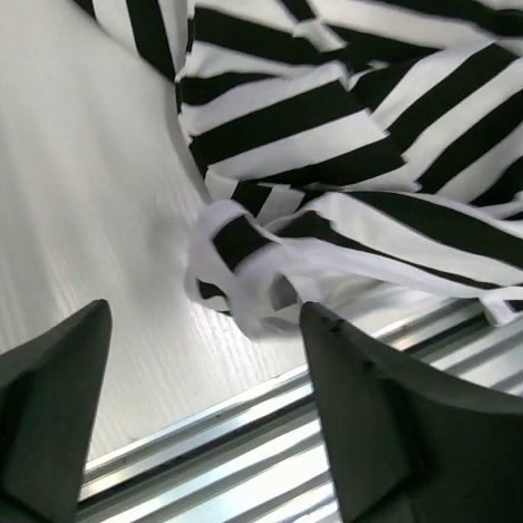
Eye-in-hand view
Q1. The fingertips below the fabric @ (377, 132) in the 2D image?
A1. Yes.

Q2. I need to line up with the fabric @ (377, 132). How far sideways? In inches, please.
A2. Right by 3.5 in.

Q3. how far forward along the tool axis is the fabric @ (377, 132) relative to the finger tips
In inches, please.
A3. 4.9 in.

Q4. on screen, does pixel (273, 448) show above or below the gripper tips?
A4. Below.

